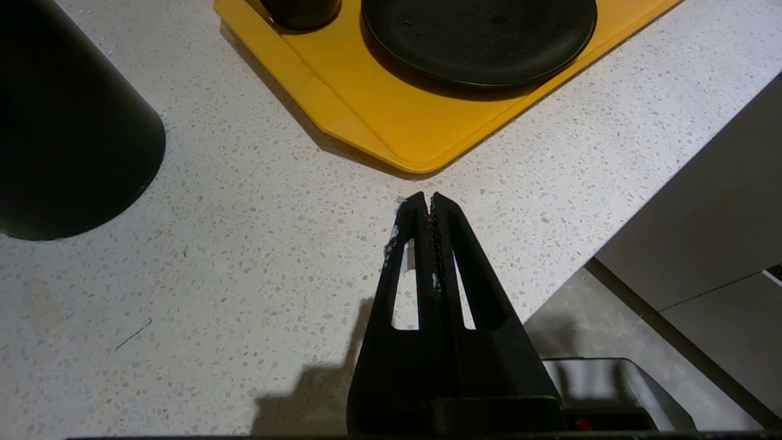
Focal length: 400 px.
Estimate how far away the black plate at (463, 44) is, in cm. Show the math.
Actual size ≈ 17.1 cm
Edges: (378, 44), (586, 44)
Size in pixels = 586 - 378 = 208 px
Distance = focal length × actual size / size in pixels = 400 × 17.1 / 208 = 32.9 cm
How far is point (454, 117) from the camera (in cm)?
30.8
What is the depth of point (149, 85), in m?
0.336
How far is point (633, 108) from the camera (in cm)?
31.4
